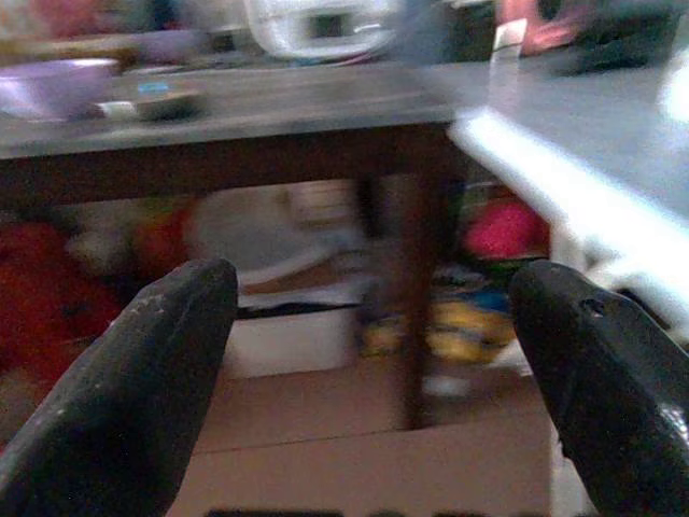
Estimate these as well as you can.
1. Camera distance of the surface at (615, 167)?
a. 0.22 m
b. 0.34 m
b.
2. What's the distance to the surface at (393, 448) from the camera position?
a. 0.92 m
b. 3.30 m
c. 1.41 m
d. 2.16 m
a.
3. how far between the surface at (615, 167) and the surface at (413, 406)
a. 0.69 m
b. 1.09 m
a.
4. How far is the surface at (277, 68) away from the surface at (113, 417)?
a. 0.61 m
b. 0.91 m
b.
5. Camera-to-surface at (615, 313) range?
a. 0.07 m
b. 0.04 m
a.
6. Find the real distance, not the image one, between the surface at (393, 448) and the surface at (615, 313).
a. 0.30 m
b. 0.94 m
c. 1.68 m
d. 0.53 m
b.
